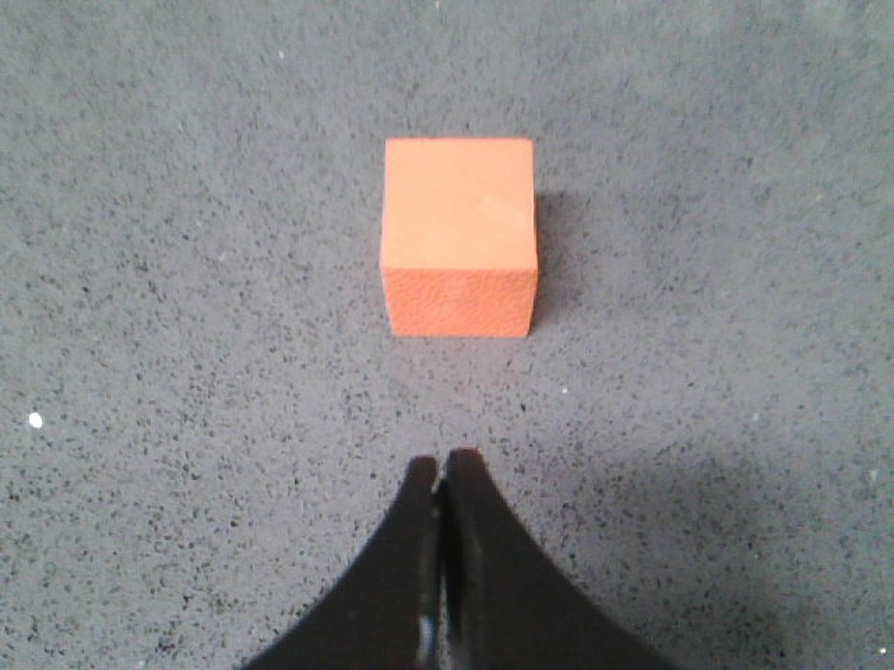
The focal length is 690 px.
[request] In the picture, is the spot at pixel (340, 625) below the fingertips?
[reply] yes
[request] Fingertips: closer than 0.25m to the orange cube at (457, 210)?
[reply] yes
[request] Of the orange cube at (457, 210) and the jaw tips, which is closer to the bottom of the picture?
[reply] the jaw tips
